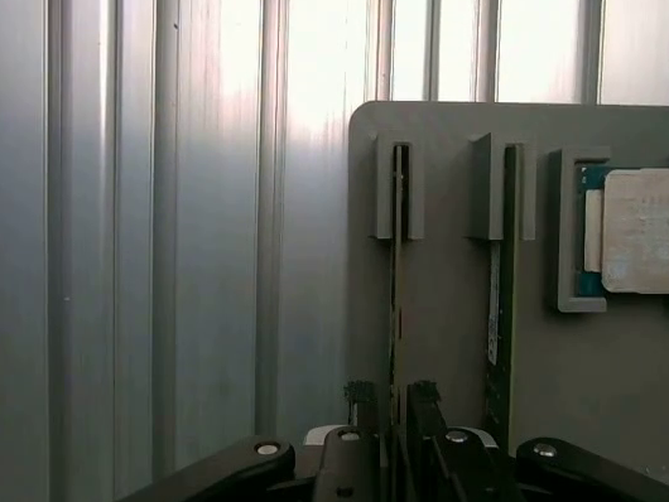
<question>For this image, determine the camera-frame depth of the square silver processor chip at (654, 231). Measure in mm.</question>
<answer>About 166 mm.</answer>
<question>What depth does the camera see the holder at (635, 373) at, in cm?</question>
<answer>About 18.2 cm.</answer>
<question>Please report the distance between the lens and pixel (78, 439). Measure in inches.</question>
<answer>About 7.6 in.</answer>
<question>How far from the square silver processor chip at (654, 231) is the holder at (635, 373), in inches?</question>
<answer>About 2.2 in.</answer>
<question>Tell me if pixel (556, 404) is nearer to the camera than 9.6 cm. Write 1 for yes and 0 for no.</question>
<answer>0</answer>
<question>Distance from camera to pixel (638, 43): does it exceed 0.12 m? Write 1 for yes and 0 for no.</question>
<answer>1</answer>
